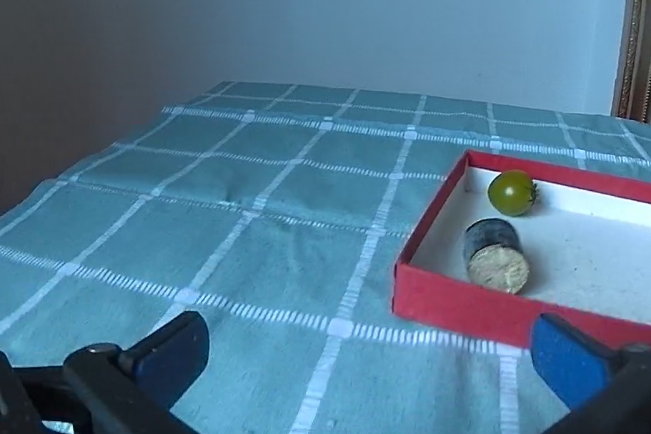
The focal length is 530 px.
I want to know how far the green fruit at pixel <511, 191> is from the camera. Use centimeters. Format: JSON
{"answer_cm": 38.2}
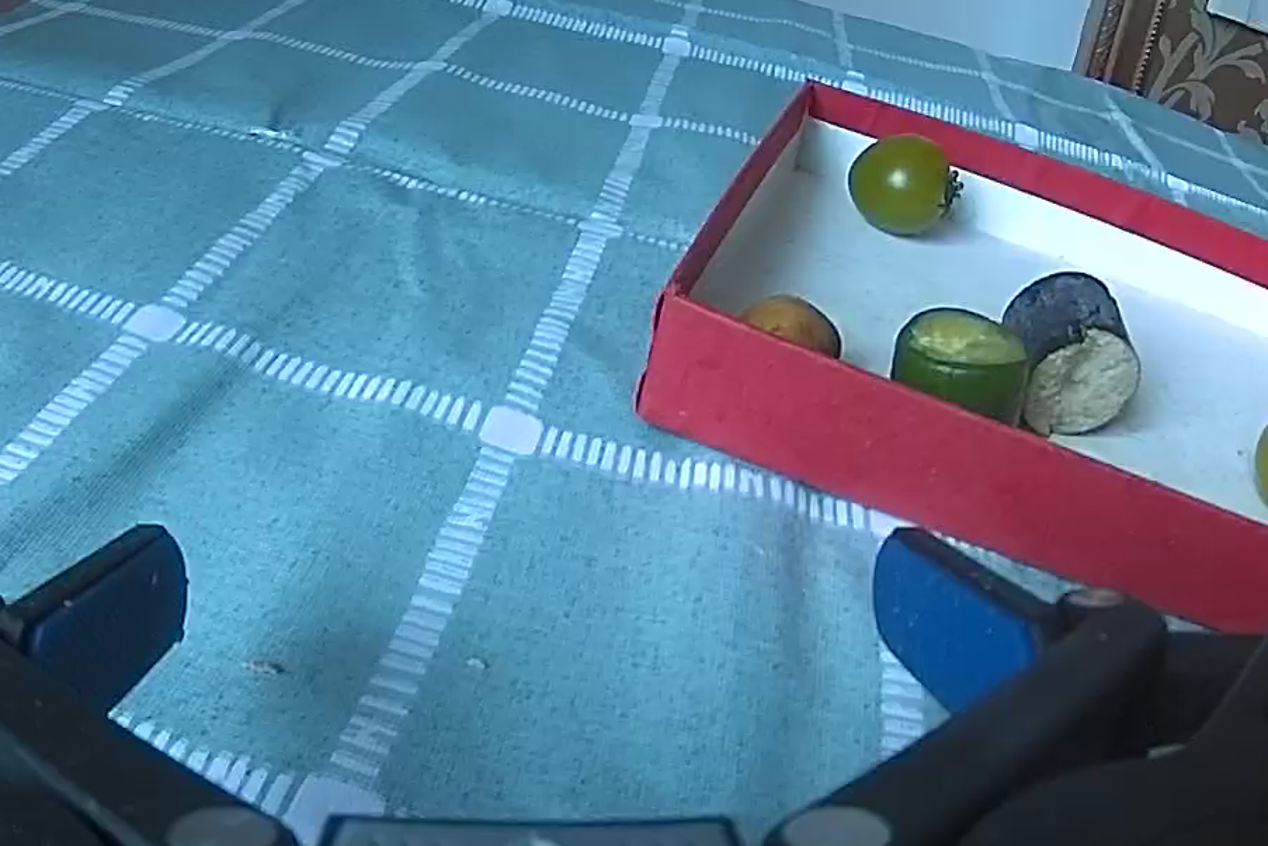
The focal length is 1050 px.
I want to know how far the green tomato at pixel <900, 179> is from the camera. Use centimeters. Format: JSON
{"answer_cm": 33.1}
